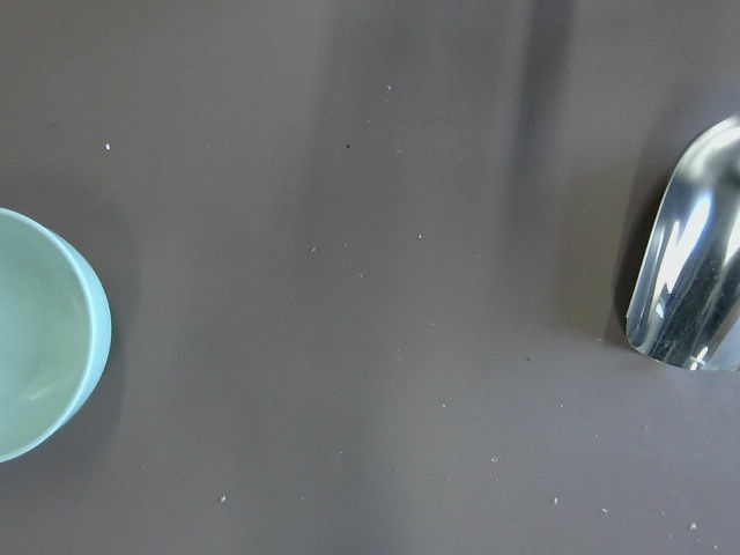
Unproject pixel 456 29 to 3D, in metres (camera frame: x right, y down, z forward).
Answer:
(0.051, -0.149, 0.322)

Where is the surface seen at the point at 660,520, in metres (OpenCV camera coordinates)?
(0.168, 0.143, 0.310)

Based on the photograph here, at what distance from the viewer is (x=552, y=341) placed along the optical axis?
0.315 m

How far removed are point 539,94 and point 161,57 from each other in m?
0.232

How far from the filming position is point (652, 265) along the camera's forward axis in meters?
0.292

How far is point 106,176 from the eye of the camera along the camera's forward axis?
1.081 feet

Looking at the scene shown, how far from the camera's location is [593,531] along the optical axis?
1.022 ft

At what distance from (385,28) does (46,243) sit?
0.764 feet

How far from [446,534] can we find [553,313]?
145 millimetres

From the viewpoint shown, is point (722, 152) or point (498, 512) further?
point (498, 512)

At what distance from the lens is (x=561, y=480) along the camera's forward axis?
0.313m

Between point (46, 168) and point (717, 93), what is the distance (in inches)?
16.06

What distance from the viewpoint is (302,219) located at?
0.324 m

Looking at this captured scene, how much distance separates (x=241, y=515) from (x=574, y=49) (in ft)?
1.125

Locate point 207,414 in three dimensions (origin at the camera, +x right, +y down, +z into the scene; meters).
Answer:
(-0.099, 0.084, 0.323)

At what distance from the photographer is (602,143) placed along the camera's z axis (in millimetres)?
316

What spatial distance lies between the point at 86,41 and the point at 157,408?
23.2 cm

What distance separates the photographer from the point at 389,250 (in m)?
0.321

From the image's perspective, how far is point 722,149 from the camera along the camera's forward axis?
0.288 meters

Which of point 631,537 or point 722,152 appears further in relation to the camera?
point 631,537
